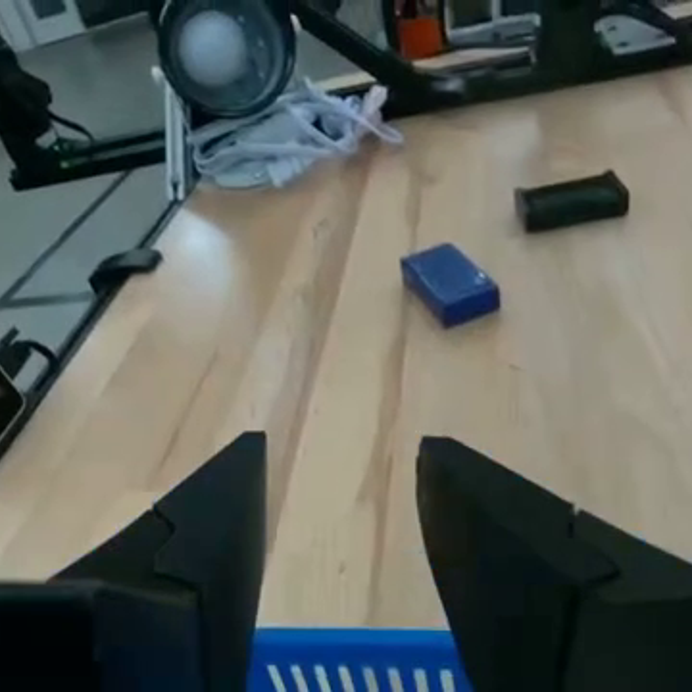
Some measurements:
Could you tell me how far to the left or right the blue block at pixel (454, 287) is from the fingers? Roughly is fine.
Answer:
9 centimetres right
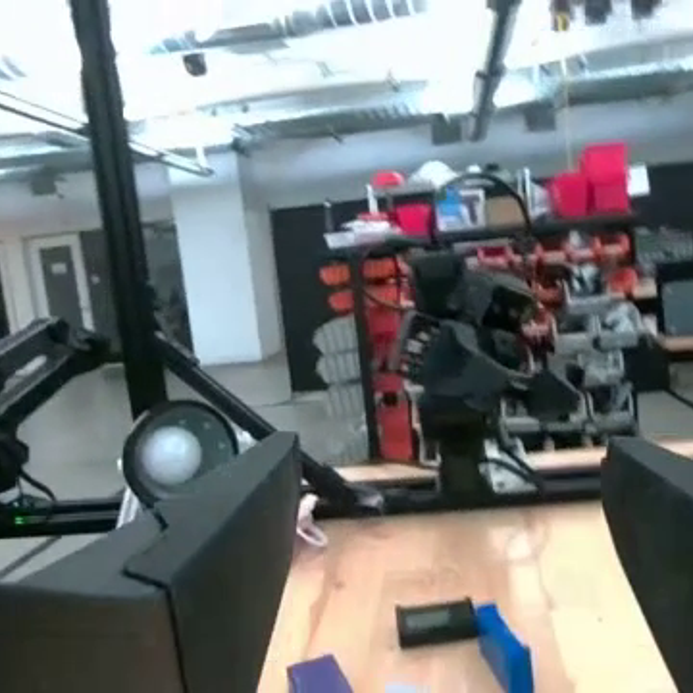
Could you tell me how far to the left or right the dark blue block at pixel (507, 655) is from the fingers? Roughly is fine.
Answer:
7 centimetres right
